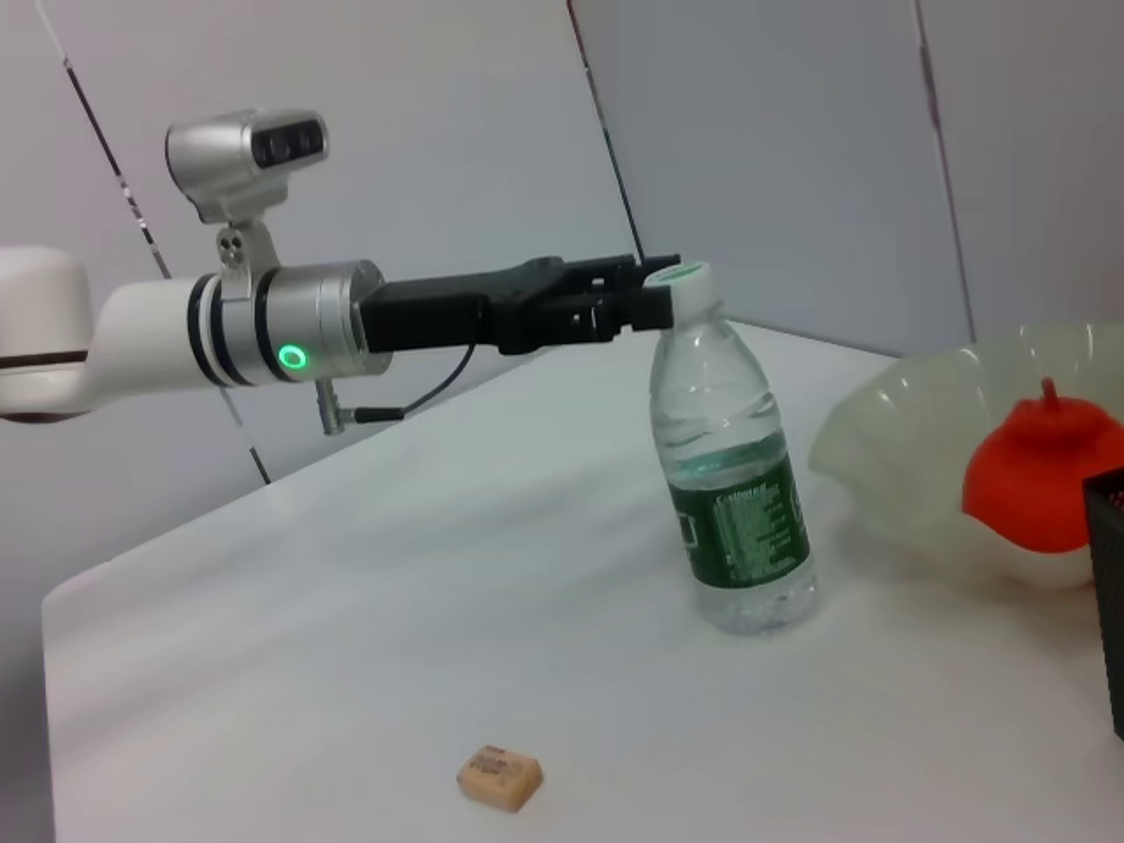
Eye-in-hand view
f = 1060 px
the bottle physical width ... 6cm
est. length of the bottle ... 18cm
